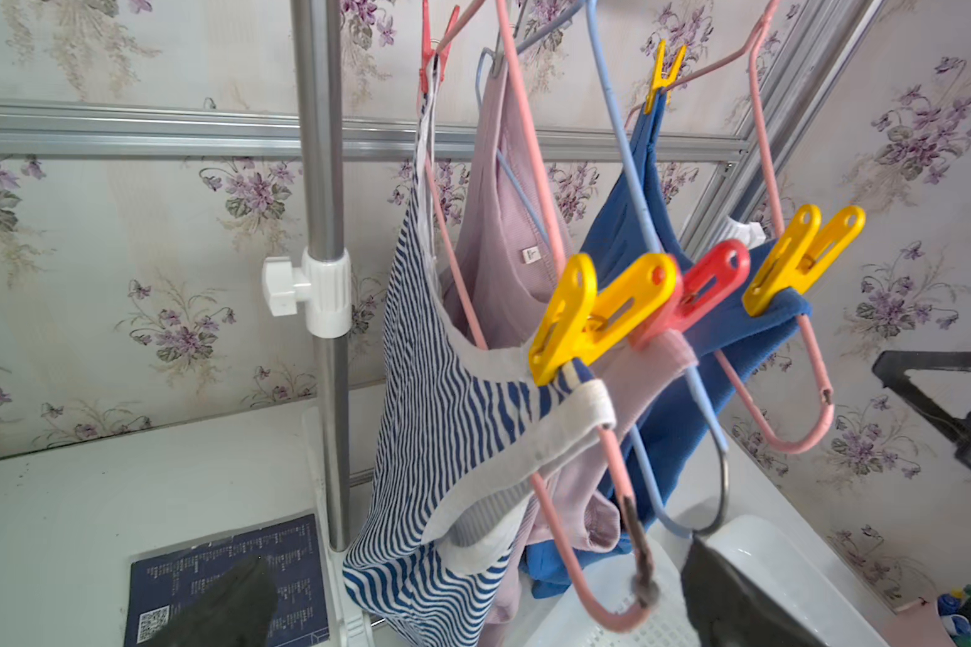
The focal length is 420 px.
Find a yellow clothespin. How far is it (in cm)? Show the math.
Position in the image: (804, 253)
Edges: (779, 237), (821, 275)
Apparent size = sqrt((821 - 779)^2 + (275 - 237)^2) = 57 px
True size: about 2.4 cm
Distance = focal length * true size / apparent size = 420 * 2.4 / 57 = 17.7 cm
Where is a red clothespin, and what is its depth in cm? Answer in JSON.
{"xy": [717, 277], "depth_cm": 16.1}
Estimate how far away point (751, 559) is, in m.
0.607
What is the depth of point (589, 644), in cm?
47.2
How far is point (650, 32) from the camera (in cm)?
57.1
